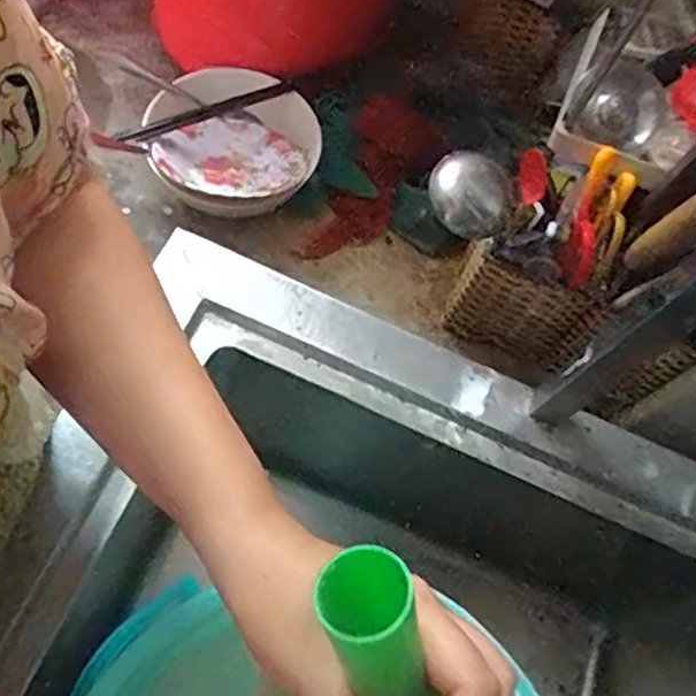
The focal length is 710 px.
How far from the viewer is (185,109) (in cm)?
73.2

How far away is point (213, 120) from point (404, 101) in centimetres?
20.2

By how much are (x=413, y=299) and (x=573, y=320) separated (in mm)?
176

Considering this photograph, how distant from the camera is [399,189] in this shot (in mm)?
750

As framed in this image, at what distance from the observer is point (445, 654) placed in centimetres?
26.0

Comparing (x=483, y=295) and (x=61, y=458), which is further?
(x=483, y=295)

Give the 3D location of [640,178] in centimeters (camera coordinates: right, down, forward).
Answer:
(24.9, -14.4, 61.1)

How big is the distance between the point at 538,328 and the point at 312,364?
22.0cm

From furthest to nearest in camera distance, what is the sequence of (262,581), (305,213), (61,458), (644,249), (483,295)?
(305,213) → (483,295) → (644,249) → (61,458) → (262,581)

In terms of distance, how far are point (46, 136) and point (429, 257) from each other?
500 millimetres

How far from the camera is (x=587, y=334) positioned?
24.67 inches

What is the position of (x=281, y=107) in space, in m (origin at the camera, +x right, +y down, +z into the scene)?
(-0.069, -0.250, 0.729)

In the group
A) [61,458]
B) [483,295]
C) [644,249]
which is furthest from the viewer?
[483,295]

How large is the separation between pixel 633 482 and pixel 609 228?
209 millimetres

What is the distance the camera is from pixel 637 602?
595mm

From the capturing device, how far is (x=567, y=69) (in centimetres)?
76.2

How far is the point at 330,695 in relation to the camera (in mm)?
261

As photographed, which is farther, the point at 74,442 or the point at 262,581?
the point at 74,442

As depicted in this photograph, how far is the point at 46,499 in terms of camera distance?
19.57 inches

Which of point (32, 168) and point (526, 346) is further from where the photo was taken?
point (526, 346)

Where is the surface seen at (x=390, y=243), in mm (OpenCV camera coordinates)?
(45, -112, 755)

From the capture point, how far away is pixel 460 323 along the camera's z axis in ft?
2.329

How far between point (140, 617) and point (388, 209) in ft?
1.535
